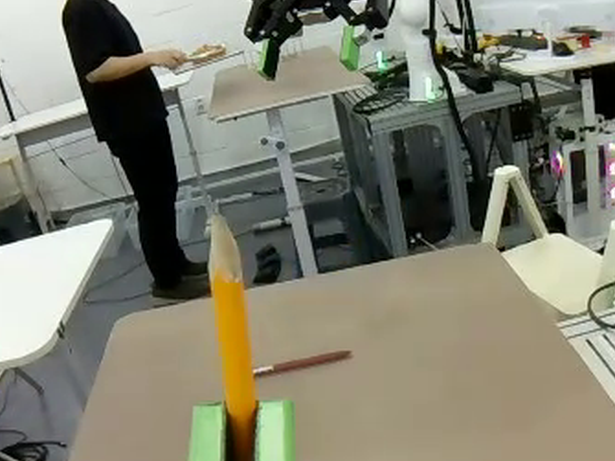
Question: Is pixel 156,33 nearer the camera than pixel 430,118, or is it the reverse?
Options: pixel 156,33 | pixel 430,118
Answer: pixel 430,118

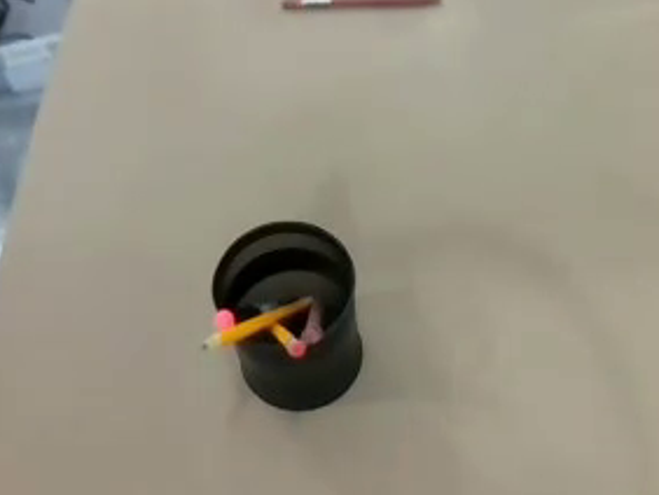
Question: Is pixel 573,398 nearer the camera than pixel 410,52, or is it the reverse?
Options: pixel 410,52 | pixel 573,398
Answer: pixel 573,398

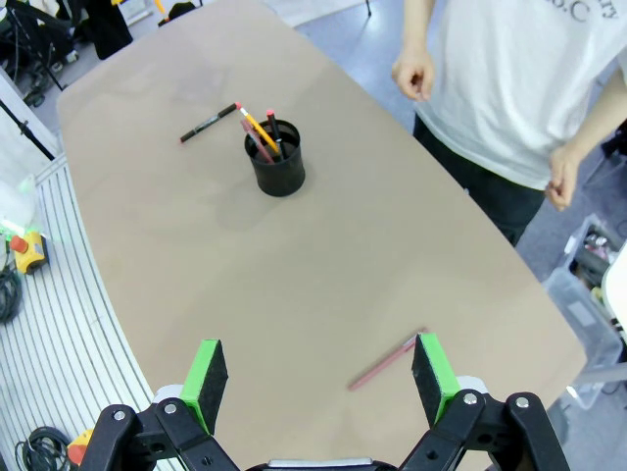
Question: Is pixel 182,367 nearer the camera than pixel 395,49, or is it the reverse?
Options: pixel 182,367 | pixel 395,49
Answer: pixel 182,367

